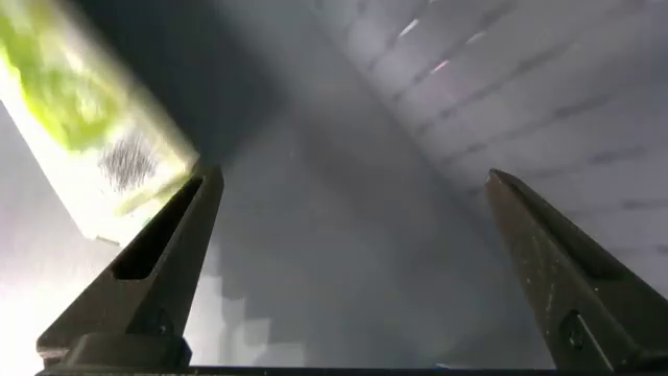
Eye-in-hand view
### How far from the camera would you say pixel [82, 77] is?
~11.2 cm

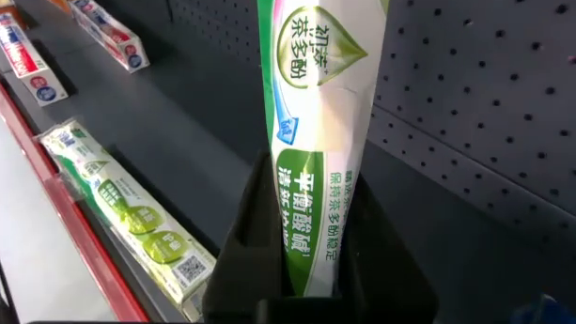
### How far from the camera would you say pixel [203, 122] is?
~40.8 cm

